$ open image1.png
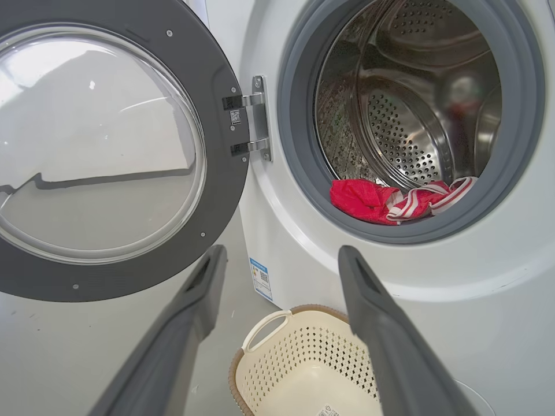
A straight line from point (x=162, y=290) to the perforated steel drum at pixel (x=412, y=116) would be 84 centimetres long.
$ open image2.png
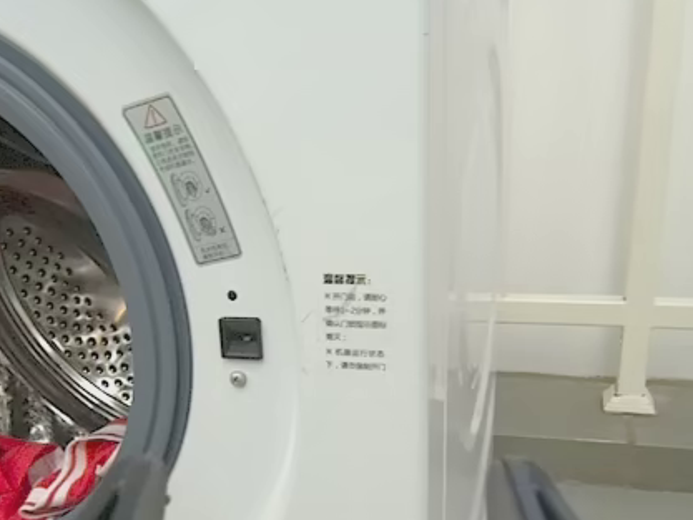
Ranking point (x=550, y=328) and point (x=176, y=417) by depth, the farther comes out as point (x=550, y=328).
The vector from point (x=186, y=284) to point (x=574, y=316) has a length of 101 centimetres.
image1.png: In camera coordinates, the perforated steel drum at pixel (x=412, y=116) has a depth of 70 centimetres.
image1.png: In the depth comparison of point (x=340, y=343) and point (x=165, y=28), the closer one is point (x=165, y=28).
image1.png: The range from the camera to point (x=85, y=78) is 35 centimetres.
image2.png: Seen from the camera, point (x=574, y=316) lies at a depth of 133 centimetres.
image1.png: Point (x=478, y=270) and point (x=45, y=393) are 85 centimetres apart.
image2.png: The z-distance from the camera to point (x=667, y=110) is 122 centimetres.
